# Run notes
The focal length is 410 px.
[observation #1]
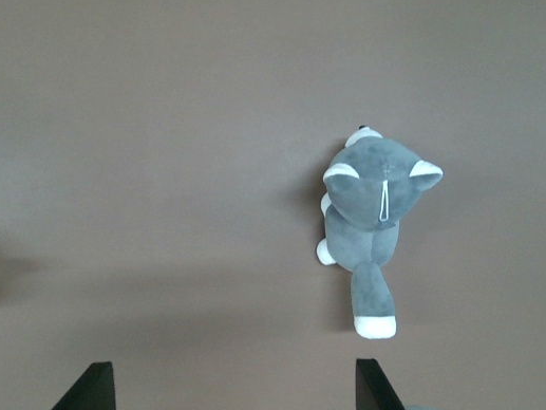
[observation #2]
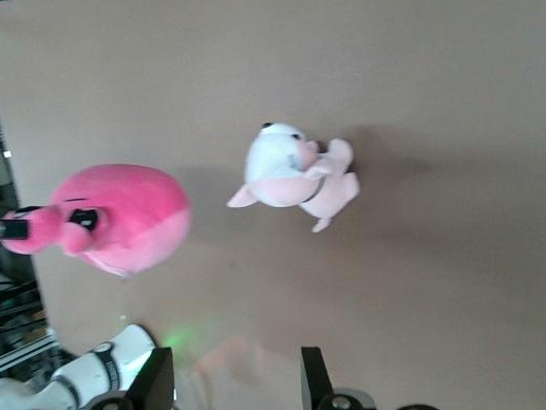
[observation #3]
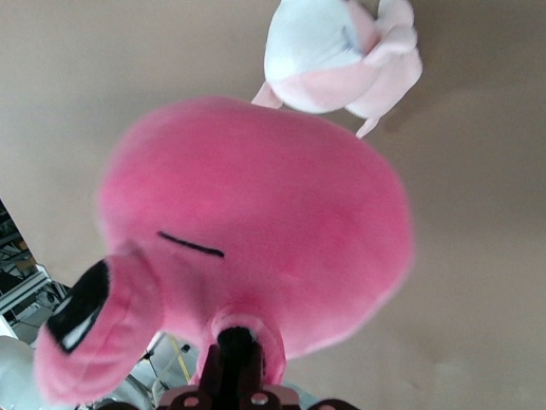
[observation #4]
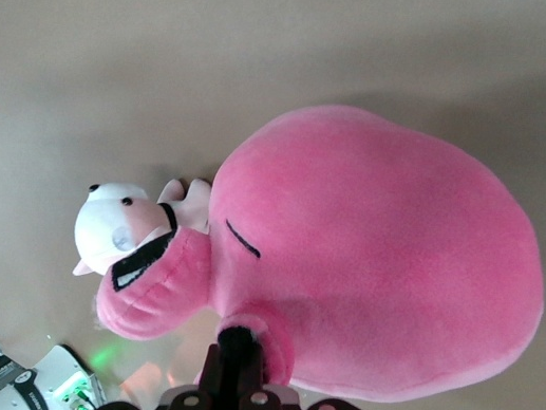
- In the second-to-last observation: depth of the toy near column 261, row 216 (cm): 17.2
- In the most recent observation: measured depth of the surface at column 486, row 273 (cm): 17.6
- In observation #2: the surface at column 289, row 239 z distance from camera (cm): 73.9
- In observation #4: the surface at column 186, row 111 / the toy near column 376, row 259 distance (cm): 39.8
